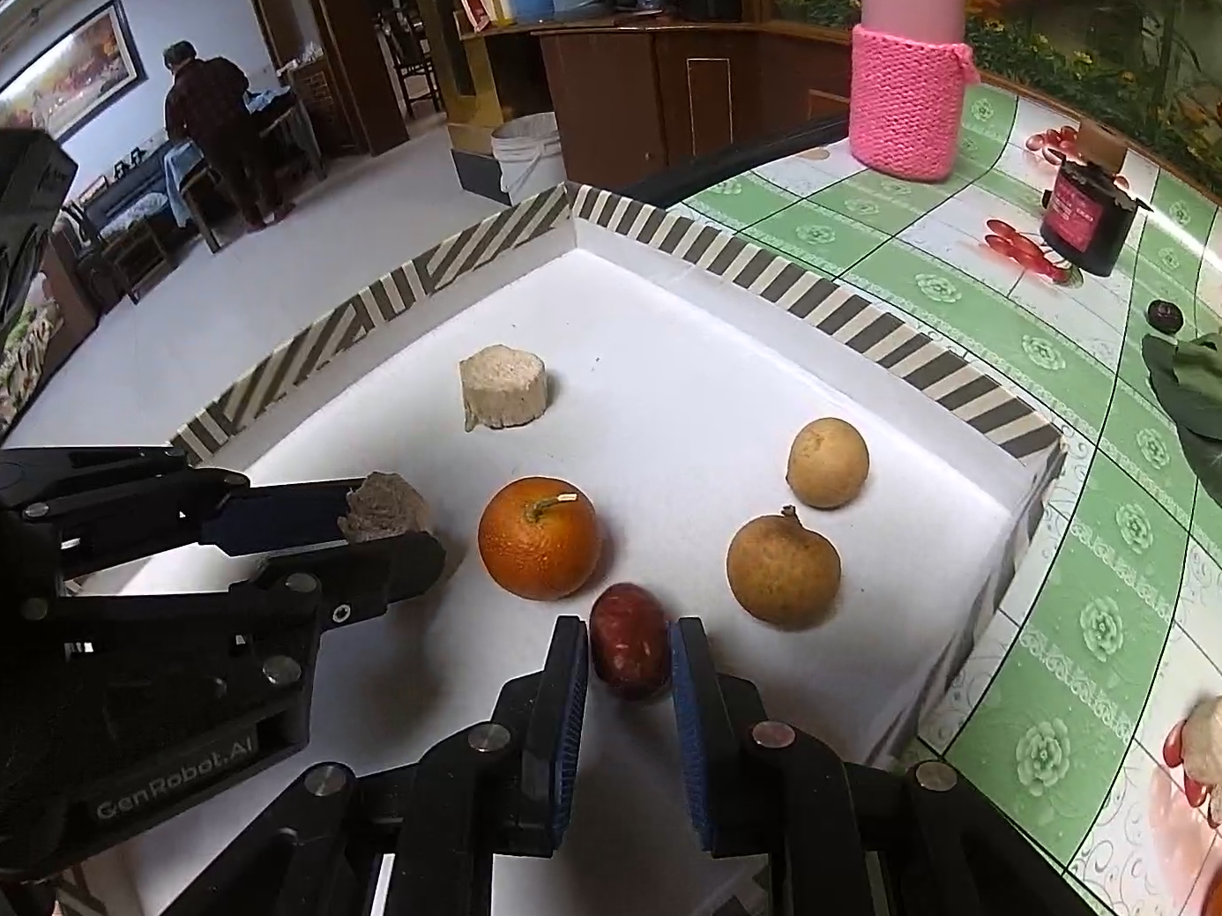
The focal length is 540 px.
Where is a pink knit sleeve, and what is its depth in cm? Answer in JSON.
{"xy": [908, 78], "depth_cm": 21.5}
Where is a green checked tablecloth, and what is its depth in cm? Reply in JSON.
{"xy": [1076, 621], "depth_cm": 11.9}
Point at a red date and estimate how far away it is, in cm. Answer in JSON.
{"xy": [629, 651], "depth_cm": 11.8}
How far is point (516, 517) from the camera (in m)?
0.13
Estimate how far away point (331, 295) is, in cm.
168.5
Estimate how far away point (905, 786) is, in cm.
6.4
